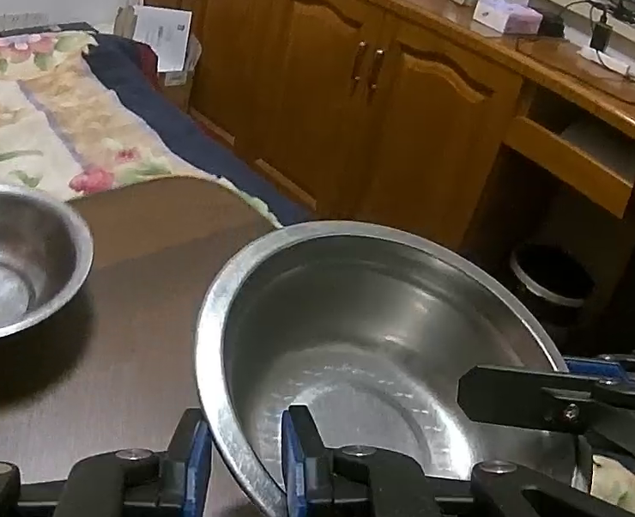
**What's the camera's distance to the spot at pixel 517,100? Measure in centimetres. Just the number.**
122.6

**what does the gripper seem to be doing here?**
picking up a metal bowl

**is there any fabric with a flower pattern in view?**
yes, there's floral fabric at the upper left.

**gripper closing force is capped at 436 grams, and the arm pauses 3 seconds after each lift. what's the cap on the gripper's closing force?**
the closing force is capped at 436 grams.

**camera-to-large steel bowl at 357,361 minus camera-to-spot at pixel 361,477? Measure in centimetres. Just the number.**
11.6

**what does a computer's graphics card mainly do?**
it renders the images and video that show up on the screen.

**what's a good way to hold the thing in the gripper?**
grip the rim firmly and keep it level

